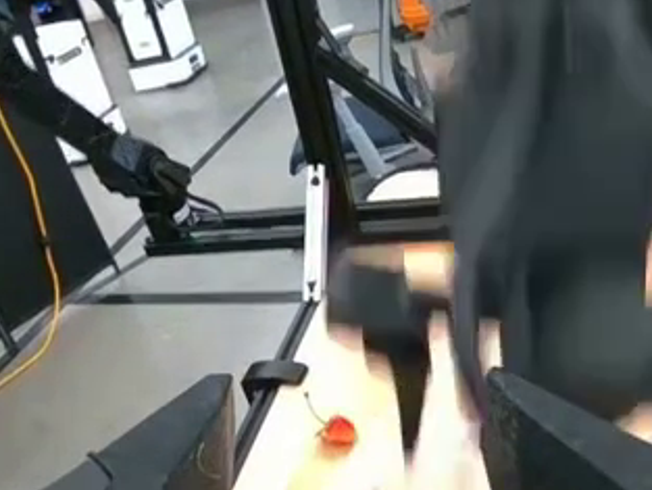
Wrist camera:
Operator: Which one's further back, point 190,272 or point 211,428?
(A) point 190,272 (B) point 211,428
Robot: (A)
Operator: Farther one, point 540,447 or point 155,376?
(A) point 155,376 (B) point 540,447
Robot: (A)
Operator: So which is further, point 440,301 or point 317,213?
(A) point 317,213 (B) point 440,301
Robot: (A)
Operator: Point 440,301 to point 317,213, how far?
(A) 69cm (B) 46cm (C) 30cm (D) 20cm
Robot: (B)
Operator: How far does point 540,447 sit from point 421,330?
(A) 37cm (B) 68cm (C) 20cm (D) 124cm
Robot: (C)
Operator: Estimate how far from the lens point 421,330 is.
(A) 52cm (B) 29cm (C) 16cm (D) 9cm
Robot: (B)
Operator: From point 190,272, how far is point 211,428?
(A) 509cm (B) 256cm
Robot: (B)
